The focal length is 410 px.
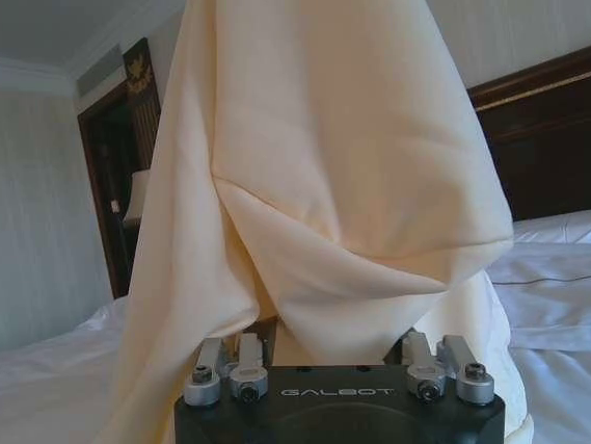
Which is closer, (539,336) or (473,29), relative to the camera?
(539,336)

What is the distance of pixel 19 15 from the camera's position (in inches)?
107.70

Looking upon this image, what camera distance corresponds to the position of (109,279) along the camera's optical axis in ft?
11.669

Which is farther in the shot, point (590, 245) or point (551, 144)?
point (551, 144)

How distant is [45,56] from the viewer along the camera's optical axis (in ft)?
10.808

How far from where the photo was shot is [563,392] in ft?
1.264

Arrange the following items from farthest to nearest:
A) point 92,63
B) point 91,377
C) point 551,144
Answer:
1. point 92,63
2. point 551,144
3. point 91,377

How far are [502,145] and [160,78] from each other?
222.2cm

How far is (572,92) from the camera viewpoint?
134.1 centimetres

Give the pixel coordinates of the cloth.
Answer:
(332,179)

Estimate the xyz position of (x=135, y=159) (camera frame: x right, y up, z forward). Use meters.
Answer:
(-1.429, 0.555, 3.696)

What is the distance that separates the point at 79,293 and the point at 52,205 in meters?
0.750

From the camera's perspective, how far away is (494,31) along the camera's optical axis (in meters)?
1.512

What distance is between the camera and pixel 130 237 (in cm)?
359.1

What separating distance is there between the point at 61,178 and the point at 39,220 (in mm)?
402

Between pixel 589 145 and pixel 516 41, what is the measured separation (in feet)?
1.496

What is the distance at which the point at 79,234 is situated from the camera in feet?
11.316

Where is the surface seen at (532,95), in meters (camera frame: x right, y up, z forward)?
(0.825, 0.441, 1.415)
